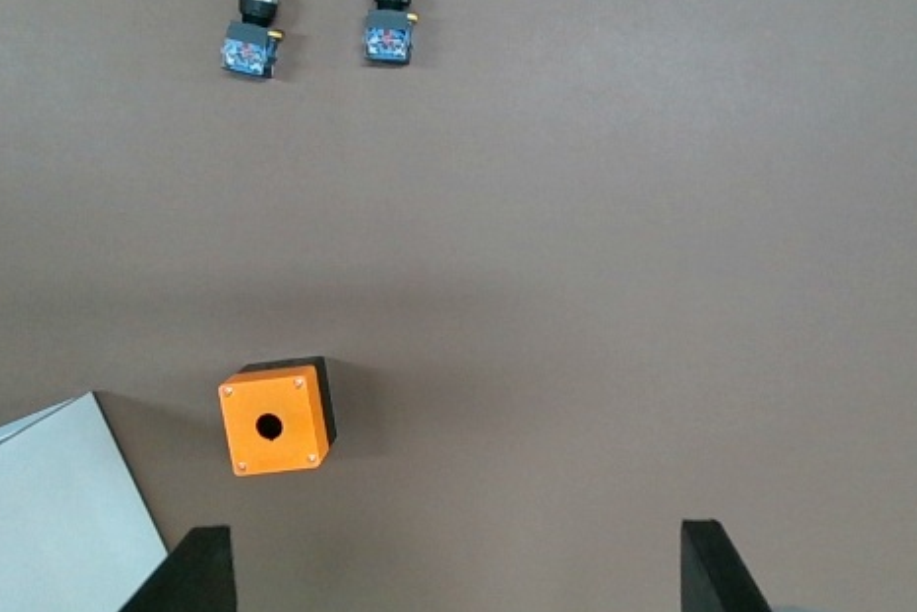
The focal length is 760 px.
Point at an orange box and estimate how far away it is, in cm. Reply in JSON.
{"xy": [274, 404], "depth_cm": 61.2}
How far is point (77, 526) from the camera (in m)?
0.584
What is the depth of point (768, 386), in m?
0.669
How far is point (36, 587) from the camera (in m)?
0.521
